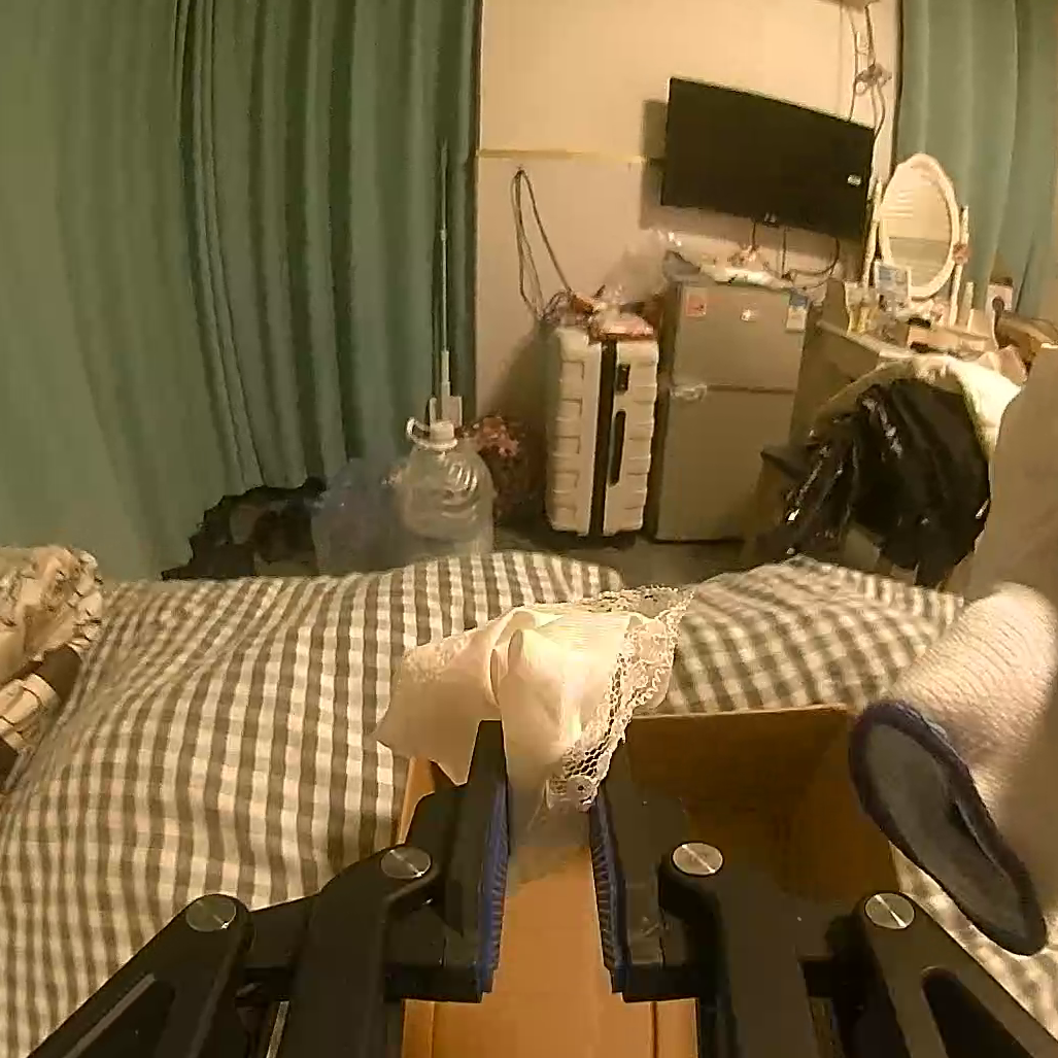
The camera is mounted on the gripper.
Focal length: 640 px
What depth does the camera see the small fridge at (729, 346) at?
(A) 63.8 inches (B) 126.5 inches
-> A
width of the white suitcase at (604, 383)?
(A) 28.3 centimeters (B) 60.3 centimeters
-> A
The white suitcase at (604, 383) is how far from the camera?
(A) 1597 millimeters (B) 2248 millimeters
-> A
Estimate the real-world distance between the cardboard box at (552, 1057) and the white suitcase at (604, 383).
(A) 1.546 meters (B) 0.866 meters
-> A
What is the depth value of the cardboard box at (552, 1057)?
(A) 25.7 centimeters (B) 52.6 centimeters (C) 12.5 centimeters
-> A
